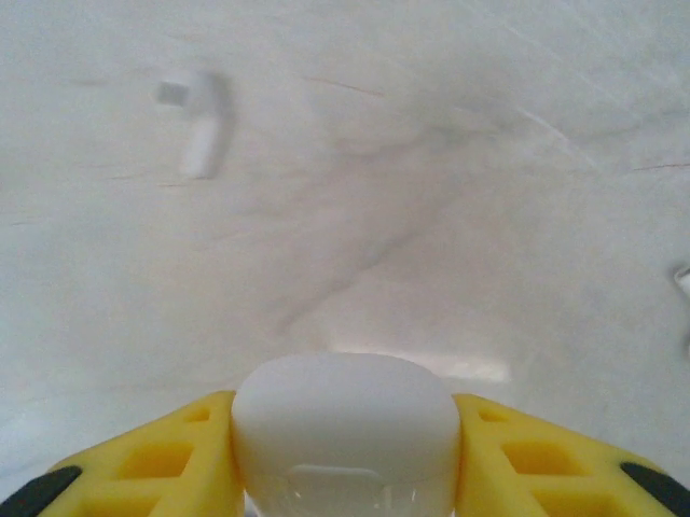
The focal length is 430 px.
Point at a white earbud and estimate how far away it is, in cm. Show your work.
Location: (199, 124)
Endpoints: (186, 72), (214, 174)
Size in pixels = √((214 - 186)² + (174 - 72)²) = 106 px
Physical size ≈ 3.2 cm
Depth = focal length · physical size / size in pixels = 430 · 3.2 / 106 = 13.0 cm
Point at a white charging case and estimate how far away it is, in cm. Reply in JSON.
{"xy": [344, 420], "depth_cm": 7.3}
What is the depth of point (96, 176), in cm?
15.1
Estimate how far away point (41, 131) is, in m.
0.151
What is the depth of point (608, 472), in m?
0.060
